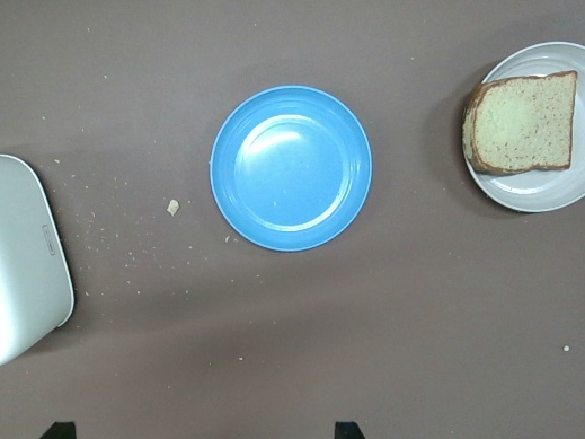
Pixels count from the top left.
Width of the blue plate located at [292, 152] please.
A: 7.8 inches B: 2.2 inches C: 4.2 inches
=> A
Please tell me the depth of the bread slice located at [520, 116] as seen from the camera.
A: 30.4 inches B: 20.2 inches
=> B
